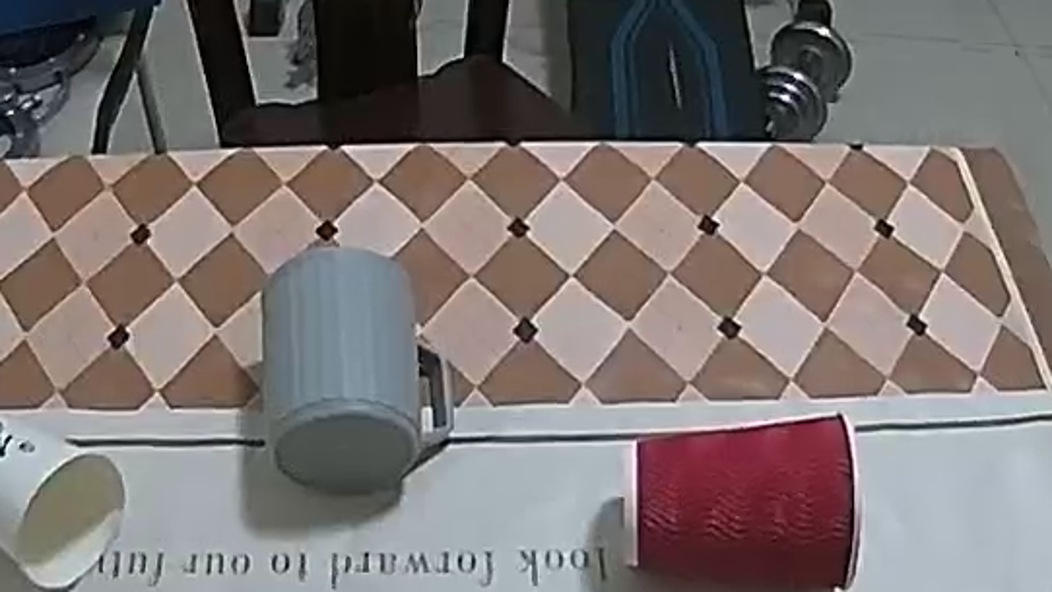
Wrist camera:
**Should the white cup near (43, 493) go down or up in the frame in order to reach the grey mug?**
up

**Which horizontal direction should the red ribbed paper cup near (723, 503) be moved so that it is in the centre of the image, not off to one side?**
left

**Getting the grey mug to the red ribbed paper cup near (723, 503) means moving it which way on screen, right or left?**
right

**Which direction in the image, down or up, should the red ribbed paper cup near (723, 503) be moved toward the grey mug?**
up

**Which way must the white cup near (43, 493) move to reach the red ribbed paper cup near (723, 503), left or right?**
right

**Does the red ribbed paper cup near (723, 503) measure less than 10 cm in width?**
yes

